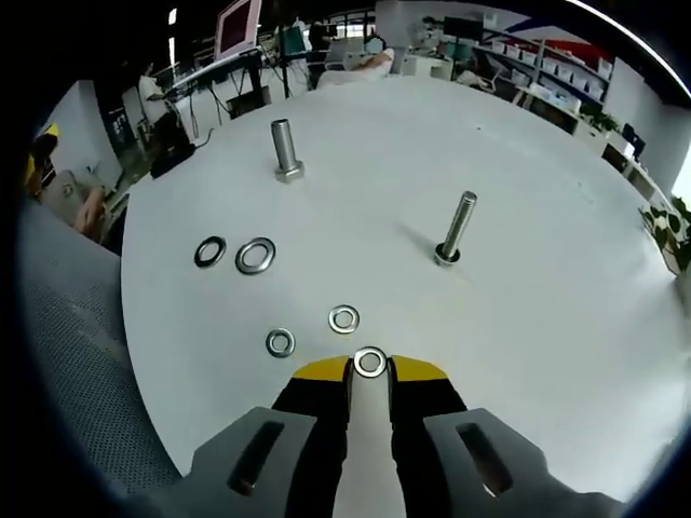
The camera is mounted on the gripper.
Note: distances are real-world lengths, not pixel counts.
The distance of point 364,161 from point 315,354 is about 21 cm.
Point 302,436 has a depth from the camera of 5 cm.
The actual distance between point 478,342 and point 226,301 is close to 18 cm.
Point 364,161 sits 25 cm from the camera.
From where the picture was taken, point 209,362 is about 12 cm away.
